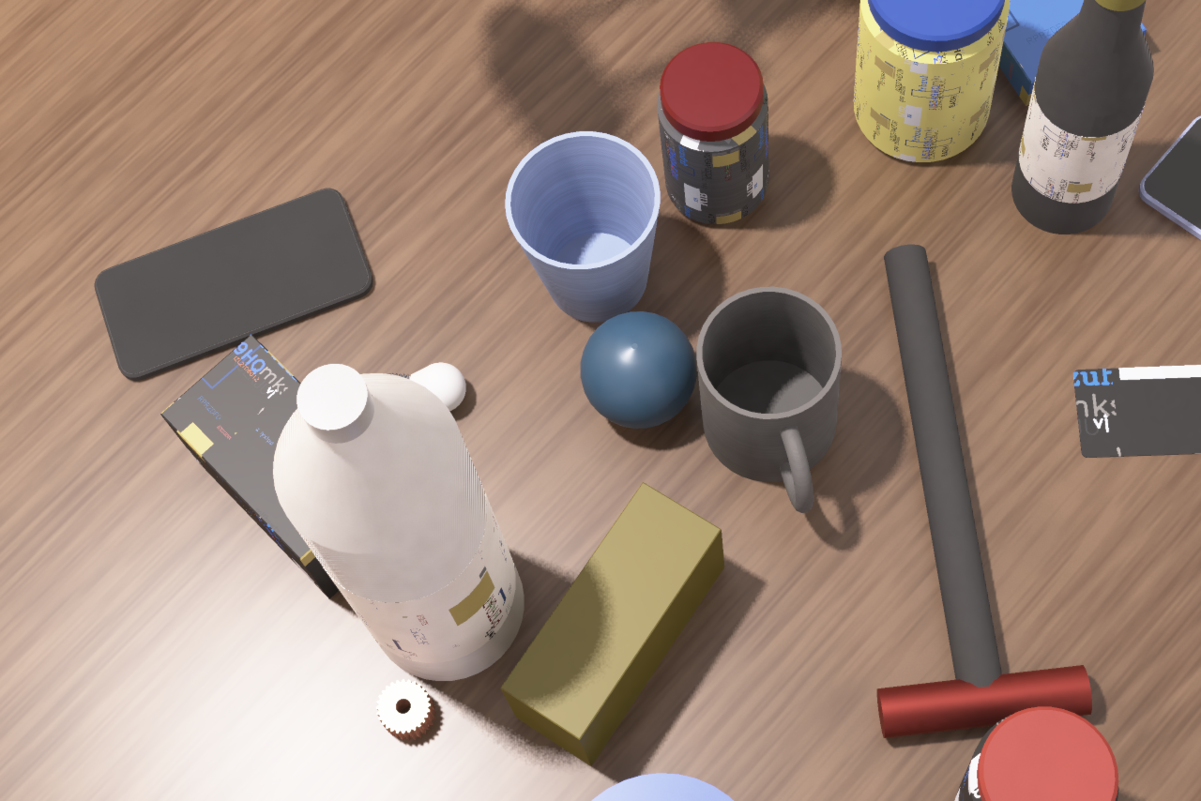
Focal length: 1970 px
Query: Judging from the image, how far is the phone at 232,283 from the bottle at 400,521? Answer in a sentence.
Result: The actual distance between the phone at 232,283 and the bottle at 400,521 is close to 36.8 centimeters.
Query: How far off is the bottle at 400,521 from whoever took this picture? Answer in a sentence.
Result: Seen from the camera, the bottle at 400,521 lies at a depth of 87.3 centimeters.
Query: Range to the mug at 770,374? Answer in a sentence.
Result: Looking through the camera, the mug at 770,374 is about 114.5 centimeters away.
Query: Depth estimate for the gear at 401,701, please. Answer in a sentence.
Result: From the viewpoint of this photo, the gear at 401,701 is 107.8 centimeters away.
Query: From this vantage point, how far off is the phone at 232,283? Answer in a sentence.
Result: The phone at 232,283 lies at roughly 119.2 centimeters from the camera.
Query: What depth would a depth sensor at the camera report for pixel 741,669? Answer in a sentence.
Result: The range from the camera to pixel 741,669 is 108.4 centimeters.
Query: How far off is pixel 833,652 from whoever took this picture? Answer in a sentence.
Result: The estimated depth of pixel 833,652 from the camera is 108.3 centimeters.
